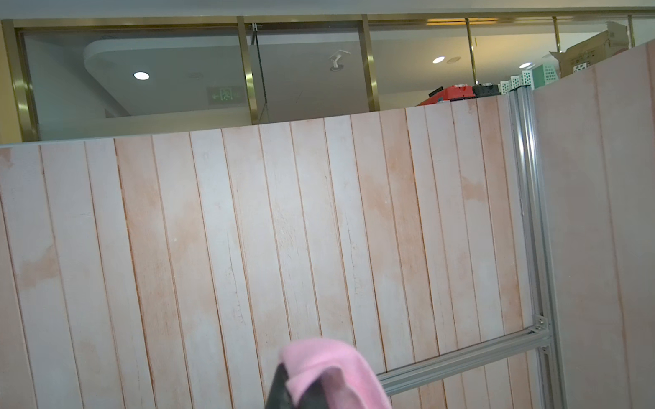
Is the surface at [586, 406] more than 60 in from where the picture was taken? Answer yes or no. no
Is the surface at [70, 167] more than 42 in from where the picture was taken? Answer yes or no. no
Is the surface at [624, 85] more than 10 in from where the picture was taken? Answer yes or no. yes
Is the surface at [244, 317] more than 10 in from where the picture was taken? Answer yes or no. yes
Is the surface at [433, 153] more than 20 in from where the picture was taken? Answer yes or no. yes
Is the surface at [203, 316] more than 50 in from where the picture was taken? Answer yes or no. no
